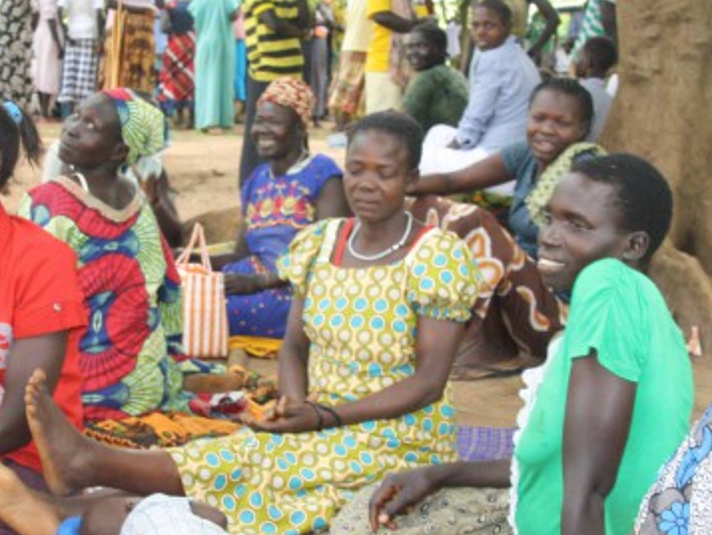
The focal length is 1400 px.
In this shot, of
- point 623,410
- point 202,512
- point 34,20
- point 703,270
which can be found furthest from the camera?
point 34,20

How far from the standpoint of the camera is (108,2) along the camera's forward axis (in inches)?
489

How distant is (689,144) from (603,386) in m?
3.88

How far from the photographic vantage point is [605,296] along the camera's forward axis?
2760 millimetres

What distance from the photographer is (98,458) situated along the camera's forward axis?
3.48 m

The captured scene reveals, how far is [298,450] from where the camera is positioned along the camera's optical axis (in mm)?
3701

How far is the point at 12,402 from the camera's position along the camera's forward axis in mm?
3496

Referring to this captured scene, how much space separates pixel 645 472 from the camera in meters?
2.87

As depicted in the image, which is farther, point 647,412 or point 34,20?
point 34,20

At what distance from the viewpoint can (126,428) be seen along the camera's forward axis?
4326 millimetres

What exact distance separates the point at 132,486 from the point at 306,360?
708 millimetres

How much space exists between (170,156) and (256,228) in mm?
6403

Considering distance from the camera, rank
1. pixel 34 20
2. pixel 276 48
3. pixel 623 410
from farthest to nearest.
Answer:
pixel 34 20 > pixel 276 48 > pixel 623 410

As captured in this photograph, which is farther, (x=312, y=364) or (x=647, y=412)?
(x=312, y=364)

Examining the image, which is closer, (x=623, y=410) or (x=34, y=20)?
(x=623, y=410)

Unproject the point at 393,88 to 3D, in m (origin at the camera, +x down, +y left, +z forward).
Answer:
(-1.18, -0.25, 9.28)

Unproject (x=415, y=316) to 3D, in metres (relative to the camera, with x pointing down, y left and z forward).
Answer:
(0.13, -0.16, 3.73)

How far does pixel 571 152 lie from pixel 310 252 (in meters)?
1.73

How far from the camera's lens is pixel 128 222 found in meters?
4.55

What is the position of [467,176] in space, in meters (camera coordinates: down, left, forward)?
(-0.40, -0.49, 6.15)

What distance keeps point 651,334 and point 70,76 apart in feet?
38.7

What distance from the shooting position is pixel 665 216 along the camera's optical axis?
297cm

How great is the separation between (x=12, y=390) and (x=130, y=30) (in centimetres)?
930
